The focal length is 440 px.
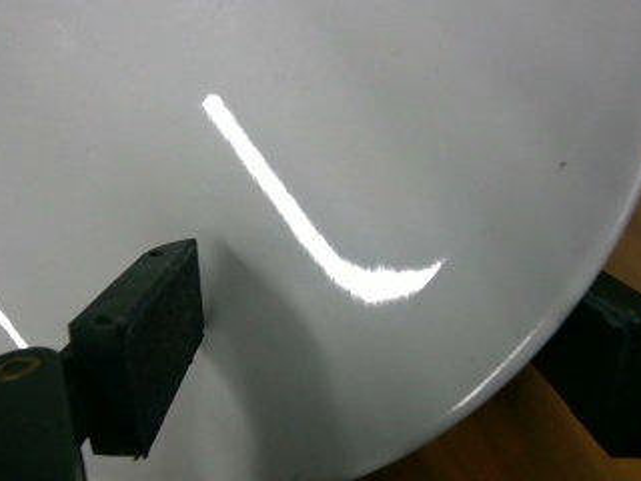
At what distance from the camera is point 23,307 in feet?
0.358

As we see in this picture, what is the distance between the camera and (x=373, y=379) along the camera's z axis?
3.25 inches

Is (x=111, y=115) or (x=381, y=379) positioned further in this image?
(x=111, y=115)

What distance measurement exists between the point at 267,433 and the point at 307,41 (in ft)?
0.304

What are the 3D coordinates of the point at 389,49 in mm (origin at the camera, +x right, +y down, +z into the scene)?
(16, -44, 100)

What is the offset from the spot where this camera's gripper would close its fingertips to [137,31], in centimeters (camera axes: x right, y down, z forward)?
(-6.0, -6.6, 1.0)

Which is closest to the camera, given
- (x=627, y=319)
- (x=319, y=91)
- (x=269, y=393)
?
(x=627, y=319)

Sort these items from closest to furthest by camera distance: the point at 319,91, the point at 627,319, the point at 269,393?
the point at 627,319, the point at 269,393, the point at 319,91

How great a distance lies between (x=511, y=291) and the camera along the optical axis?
2.94 inches

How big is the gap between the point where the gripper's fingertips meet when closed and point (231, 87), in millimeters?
56

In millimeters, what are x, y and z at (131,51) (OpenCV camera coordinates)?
(-54, -54, 122)

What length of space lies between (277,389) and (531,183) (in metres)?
0.062

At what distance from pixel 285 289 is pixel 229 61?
65mm

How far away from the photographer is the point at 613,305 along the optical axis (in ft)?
0.219

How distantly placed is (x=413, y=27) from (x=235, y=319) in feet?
0.245

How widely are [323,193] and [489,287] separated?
0.120ft

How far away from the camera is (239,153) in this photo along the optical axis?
9.6 centimetres

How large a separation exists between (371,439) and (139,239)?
2.65 inches

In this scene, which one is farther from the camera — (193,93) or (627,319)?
(193,93)

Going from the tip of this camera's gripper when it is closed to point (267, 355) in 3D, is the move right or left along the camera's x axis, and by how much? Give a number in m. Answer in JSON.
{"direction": "left", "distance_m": 0.019}

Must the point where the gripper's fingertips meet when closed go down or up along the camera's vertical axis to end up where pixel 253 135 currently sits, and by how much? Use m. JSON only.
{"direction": "up", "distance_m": 0.032}

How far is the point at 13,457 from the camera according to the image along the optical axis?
0.153ft

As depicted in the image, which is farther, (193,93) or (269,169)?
(193,93)

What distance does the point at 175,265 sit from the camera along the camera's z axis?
0.081m

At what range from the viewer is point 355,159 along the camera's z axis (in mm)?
89

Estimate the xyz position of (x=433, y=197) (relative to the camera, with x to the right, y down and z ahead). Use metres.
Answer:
(0.022, -0.008, 0.084)

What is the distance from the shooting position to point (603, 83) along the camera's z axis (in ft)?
0.232
